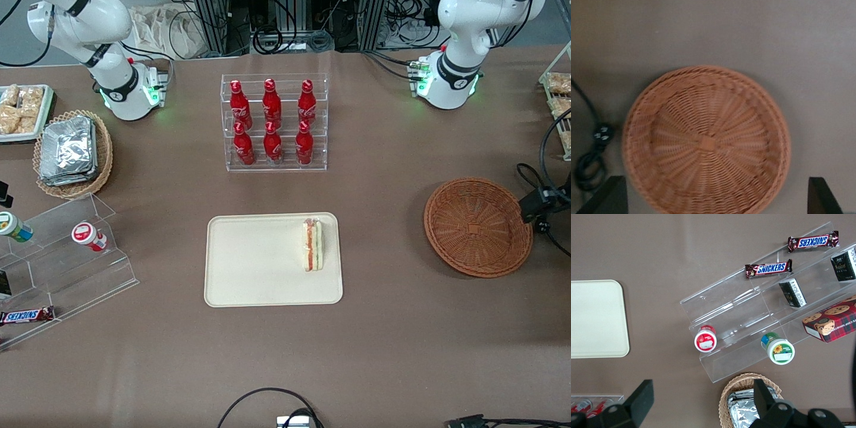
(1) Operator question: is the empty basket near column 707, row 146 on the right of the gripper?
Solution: No
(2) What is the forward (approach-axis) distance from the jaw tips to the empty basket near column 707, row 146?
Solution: 393 mm
